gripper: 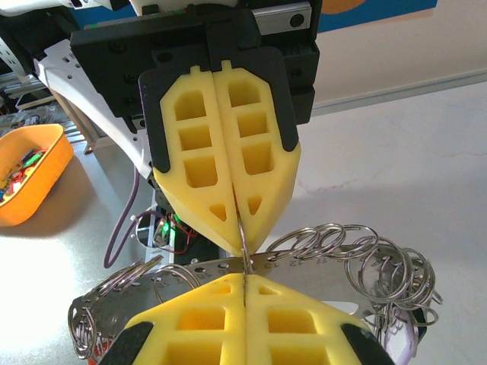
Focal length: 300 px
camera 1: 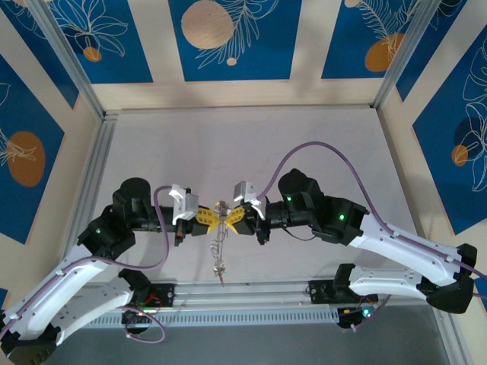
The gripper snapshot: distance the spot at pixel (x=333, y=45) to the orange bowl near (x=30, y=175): 658 millimeters
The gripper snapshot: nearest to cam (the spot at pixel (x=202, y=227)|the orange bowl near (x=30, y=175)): the spot at pixel (x=202, y=227)
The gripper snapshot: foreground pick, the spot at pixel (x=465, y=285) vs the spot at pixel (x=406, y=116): the spot at pixel (x=465, y=285)
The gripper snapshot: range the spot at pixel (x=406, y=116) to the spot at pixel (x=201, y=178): 609 millimeters
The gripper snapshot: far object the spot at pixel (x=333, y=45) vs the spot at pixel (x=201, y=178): the spot at pixel (x=333, y=45)
